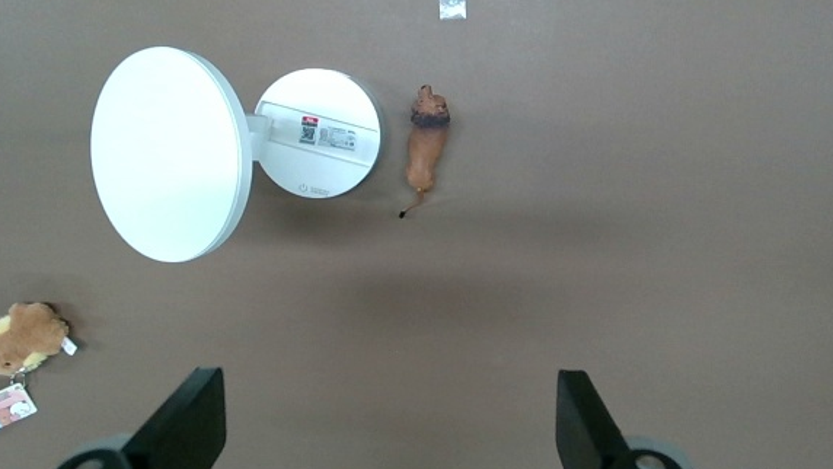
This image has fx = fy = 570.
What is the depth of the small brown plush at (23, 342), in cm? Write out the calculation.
True span ≈ 5.7 cm
Edges: (4, 317), (39, 363)
Span in the image = √((39 - 4)² + (363 - 317)²) = 58 px
Distance from the camera = focal length × true span / span in the image = 570 × 5.7 / 58 = 56.0 cm
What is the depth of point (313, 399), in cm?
57.5
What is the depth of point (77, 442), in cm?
59.2
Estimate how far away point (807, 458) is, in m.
0.565
